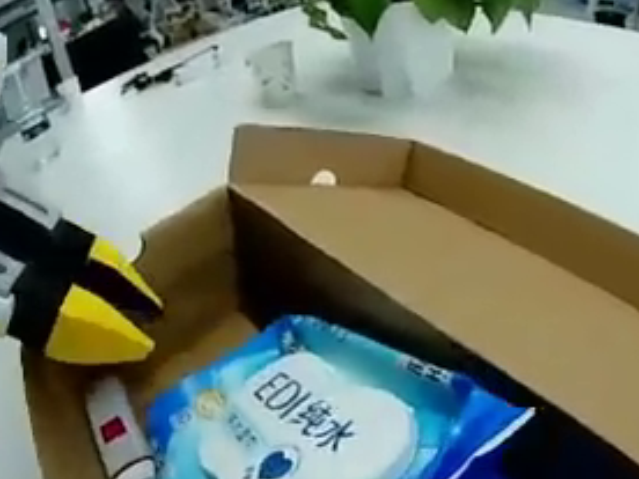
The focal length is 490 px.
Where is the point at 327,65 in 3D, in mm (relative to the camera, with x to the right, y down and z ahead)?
(7, -308, 833)

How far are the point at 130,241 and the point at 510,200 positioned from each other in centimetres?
35.8

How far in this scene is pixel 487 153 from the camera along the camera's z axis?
44.6 cm

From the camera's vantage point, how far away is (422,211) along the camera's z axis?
0.323 meters

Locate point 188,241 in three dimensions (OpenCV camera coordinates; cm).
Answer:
(-8.1, 0.1, 29.7)

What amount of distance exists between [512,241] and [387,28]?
370mm

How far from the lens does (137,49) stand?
2587 mm

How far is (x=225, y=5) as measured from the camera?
519.9cm

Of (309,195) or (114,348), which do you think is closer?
(114,348)

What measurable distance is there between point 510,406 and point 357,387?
0.189 ft

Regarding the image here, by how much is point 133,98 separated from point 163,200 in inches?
26.04

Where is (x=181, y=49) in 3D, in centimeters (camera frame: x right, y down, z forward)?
(-46.4, -61.8, 147.7)

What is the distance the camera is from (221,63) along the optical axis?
109.6 cm

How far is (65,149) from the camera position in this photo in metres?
0.872

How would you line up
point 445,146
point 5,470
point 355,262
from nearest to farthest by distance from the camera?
point 355,262
point 5,470
point 445,146

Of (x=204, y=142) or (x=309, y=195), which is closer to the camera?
(x=309, y=195)

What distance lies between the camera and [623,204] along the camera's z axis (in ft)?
1.104

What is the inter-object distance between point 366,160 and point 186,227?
5.79 inches

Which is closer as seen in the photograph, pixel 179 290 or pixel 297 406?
pixel 297 406

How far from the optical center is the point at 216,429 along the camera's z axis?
0.598 feet

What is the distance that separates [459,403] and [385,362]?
35mm

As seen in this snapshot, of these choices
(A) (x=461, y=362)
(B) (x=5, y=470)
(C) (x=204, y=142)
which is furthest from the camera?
(C) (x=204, y=142)

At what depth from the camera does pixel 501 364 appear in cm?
14.7
